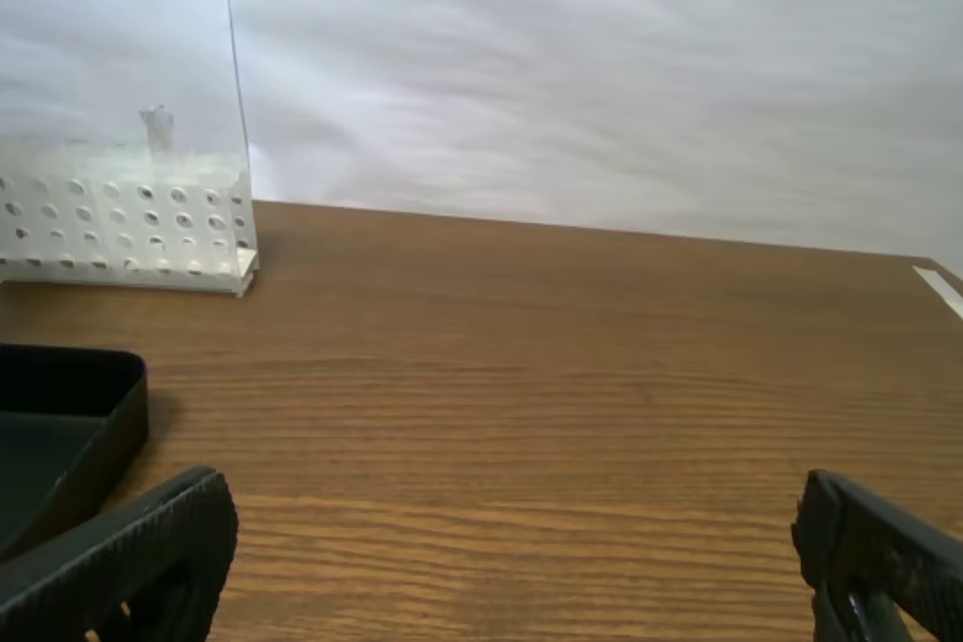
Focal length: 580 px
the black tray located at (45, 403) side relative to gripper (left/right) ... Left.
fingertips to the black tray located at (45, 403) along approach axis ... 0.158 meters.
